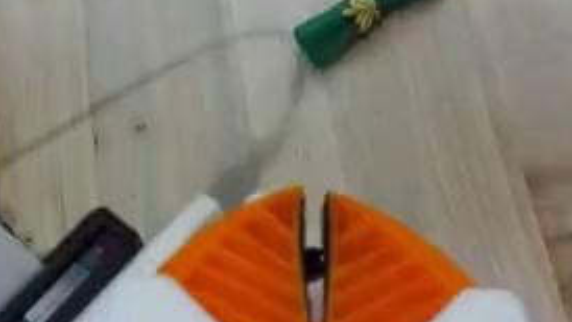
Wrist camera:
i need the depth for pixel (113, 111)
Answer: About 44.4 cm.
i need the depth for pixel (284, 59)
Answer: About 43.9 cm.
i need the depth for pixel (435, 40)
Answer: About 42.9 cm.
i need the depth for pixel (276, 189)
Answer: About 41.2 cm.
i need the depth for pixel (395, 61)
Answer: About 42.8 cm.
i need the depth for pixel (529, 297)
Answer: About 37.3 cm.
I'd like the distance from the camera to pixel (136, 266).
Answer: It's 21.1 cm away.
